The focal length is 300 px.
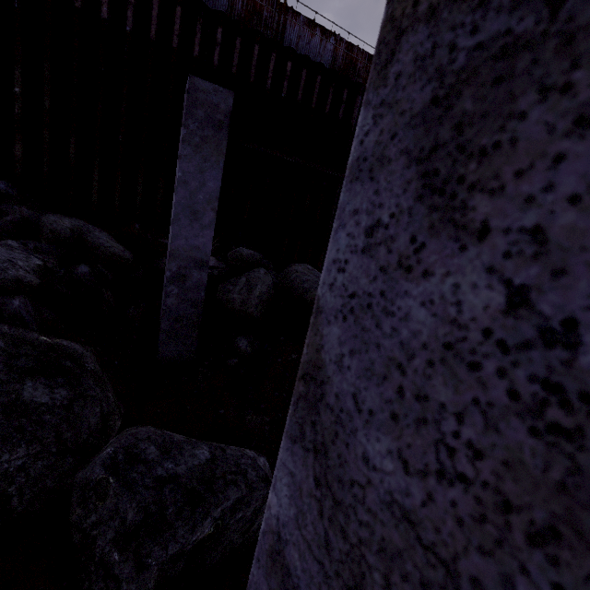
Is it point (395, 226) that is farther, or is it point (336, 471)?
point (336, 471)

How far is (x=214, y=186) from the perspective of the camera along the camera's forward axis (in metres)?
4.40

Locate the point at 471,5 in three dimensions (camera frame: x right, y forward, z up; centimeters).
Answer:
(16, 26, 25)

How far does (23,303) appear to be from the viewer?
3801 millimetres

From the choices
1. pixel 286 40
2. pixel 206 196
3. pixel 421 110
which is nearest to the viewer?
pixel 421 110

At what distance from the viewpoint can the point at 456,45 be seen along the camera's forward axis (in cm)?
27

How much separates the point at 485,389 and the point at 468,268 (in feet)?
0.31

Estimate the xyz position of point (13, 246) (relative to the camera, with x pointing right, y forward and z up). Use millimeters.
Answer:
(-4386, 4594, 754)

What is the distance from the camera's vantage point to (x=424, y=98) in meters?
0.30

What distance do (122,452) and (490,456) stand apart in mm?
3112

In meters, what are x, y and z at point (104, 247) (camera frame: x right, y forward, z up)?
(-3.73, 5.79, 0.93)

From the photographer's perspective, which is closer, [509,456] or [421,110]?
[509,456]

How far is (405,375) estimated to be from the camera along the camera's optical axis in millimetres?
289

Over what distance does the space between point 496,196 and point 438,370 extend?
147 millimetres

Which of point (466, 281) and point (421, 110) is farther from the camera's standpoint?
point (421, 110)

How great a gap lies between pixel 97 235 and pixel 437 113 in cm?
709

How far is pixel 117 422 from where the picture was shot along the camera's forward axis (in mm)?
3293

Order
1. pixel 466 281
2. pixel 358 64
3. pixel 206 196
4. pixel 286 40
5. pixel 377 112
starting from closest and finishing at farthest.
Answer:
pixel 466 281
pixel 377 112
pixel 206 196
pixel 286 40
pixel 358 64

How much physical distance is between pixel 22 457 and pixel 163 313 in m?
2.48

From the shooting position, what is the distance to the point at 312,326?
455mm

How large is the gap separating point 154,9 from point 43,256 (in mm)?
6559

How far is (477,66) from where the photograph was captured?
0.82 feet

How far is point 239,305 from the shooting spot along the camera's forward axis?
5691 mm
